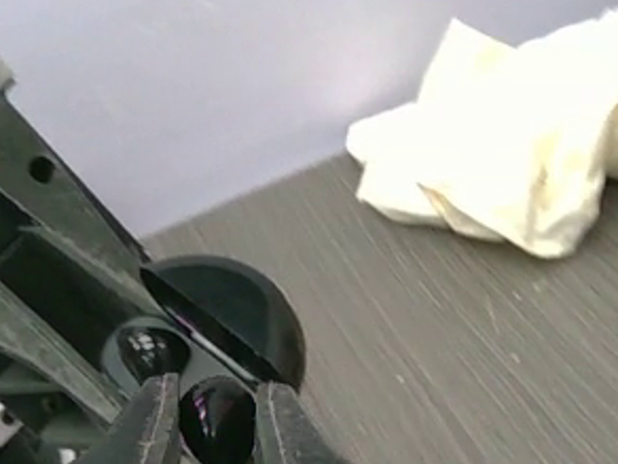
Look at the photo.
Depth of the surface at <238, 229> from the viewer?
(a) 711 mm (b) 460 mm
(a) 711 mm

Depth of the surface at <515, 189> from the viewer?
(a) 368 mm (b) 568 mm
(b) 568 mm

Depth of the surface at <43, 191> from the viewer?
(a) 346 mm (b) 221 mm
(b) 221 mm

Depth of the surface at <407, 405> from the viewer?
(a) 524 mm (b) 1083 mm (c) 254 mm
(a) 524 mm

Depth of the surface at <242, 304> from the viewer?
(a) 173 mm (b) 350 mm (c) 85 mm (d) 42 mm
(a) 173 mm

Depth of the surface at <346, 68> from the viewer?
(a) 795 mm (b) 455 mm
(a) 795 mm

